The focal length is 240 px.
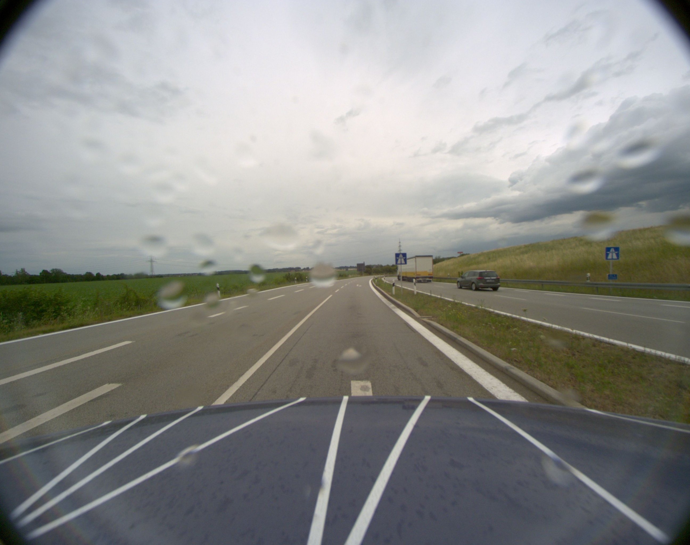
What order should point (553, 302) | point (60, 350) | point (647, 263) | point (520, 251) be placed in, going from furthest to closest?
point (520, 251)
point (647, 263)
point (553, 302)
point (60, 350)

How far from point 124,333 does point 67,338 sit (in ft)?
4.93

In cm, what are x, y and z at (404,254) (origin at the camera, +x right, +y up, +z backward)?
(413, 148, -1713)

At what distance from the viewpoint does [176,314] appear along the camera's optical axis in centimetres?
1085

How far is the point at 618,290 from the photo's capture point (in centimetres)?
1499

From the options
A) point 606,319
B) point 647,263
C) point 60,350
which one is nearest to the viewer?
point 60,350

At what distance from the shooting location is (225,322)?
8.36m

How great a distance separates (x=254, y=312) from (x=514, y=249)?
53396 mm

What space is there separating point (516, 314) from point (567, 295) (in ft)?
33.3

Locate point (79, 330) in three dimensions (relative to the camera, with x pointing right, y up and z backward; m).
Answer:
(-9.20, -1.89, -8.37)

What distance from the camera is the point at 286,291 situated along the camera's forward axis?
72.4 feet

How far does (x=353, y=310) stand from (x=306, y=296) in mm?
7108

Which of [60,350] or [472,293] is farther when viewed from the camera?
[472,293]

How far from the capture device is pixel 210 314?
10.3m

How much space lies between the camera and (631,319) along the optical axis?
304 inches

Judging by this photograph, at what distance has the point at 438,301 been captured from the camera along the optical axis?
12.3 m

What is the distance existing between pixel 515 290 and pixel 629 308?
1043 cm

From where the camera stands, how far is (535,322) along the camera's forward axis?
24.0 feet

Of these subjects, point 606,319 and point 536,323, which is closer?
point 536,323

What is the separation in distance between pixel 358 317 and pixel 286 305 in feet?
16.3

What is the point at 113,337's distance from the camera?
6.90 metres

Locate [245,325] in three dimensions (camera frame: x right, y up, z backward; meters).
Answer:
(-3.31, -1.64, -7.95)

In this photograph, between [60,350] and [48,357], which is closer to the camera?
[48,357]
